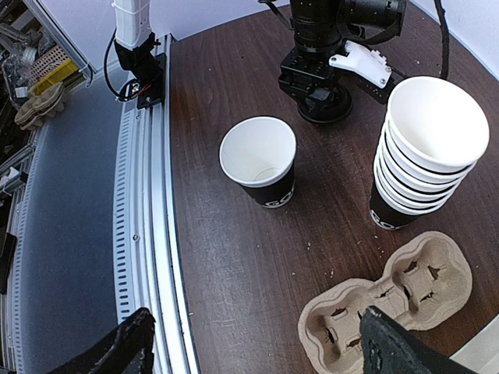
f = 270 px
- how far in front of the tool tip is the top cup near column 437, row 124, along the approach
In centimetres, please. Round it.
- Still 11 cm.
- Is the top cup near column 437, row 124 found on the right side of the jaws from the camera's view? (yes/no)
- Yes
